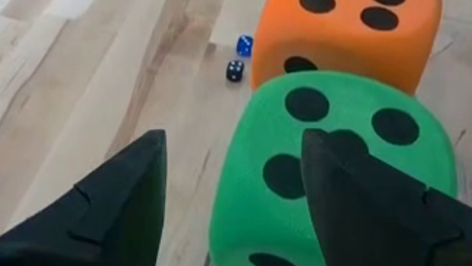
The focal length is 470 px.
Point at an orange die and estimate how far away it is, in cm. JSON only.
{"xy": [352, 12], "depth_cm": 21.5}
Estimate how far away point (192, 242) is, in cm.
30.8
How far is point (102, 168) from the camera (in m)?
0.082
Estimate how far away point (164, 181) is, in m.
0.098
